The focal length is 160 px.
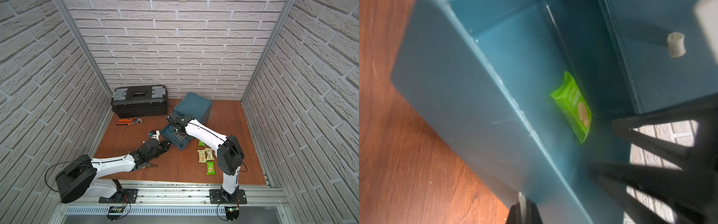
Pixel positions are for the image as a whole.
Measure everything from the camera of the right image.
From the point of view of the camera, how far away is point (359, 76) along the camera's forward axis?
114mm

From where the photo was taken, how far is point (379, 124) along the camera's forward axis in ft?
0.386

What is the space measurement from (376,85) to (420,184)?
86 millimetres

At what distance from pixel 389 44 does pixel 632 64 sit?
0.792 feet

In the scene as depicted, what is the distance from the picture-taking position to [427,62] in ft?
0.192

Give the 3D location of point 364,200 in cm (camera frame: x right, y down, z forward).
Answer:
(-12.4, 5.9, 10.3)

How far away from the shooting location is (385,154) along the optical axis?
4.59 inches

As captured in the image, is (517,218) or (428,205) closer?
(517,218)

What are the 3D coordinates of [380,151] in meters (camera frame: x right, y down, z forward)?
(-0.124, 0.029, 0.115)

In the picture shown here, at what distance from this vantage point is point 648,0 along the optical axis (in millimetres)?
149

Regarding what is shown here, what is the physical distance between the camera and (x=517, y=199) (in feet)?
0.323

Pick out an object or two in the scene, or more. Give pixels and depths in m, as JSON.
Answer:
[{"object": "drawer knob", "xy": [522, 219], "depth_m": 0.075}]

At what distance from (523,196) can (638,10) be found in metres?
0.179

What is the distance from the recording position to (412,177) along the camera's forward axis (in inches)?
5.04

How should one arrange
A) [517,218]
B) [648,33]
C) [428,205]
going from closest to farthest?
[517,218]
[428,205]
[648,33]

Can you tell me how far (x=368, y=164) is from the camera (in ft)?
0.354

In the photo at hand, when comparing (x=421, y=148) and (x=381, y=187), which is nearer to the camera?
(x=381, y=187)
